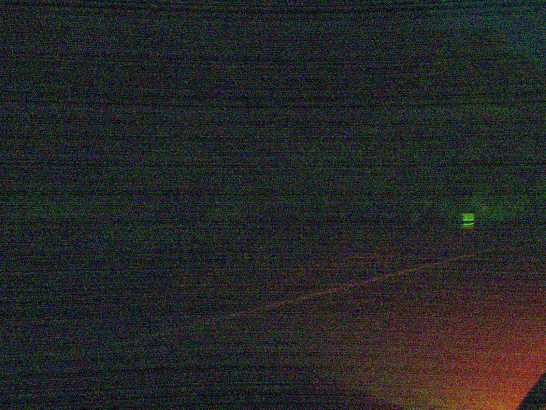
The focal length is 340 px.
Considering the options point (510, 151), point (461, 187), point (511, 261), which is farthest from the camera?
point (510, 151)

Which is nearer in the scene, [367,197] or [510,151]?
[367,197]

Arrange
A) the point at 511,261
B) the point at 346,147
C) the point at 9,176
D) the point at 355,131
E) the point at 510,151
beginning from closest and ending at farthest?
the point at 9,176 → the point at 511,261 → the point at 346,147 → the point at 355,131 → the point at 510,151

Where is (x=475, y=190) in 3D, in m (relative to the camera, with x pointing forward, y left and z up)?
(20.37, -12.47, 0.86)

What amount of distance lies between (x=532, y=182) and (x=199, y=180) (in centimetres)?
3403

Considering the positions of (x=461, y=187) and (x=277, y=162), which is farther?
(x=461, y=187)

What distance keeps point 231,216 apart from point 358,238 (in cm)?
370

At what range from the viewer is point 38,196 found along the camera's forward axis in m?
5.92

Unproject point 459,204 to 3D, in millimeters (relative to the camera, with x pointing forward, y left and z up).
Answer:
(19086, -10766, 47)

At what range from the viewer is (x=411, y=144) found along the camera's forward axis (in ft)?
48.6

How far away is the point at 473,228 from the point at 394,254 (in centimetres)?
806

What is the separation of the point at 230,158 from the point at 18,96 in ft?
14.5

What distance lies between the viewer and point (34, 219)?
5771 mm

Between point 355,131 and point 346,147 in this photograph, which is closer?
point 346,147

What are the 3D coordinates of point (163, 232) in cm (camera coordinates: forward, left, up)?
(708, 224, -54)

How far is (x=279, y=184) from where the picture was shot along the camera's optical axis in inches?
368

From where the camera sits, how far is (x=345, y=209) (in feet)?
42.3

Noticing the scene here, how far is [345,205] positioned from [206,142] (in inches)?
300

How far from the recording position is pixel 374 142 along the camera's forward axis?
15627 millimetres

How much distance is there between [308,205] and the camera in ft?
39.6

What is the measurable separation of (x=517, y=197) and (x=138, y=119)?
25335 millimetres

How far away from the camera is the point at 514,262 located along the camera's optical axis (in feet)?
26.8

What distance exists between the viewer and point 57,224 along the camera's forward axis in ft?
18.2
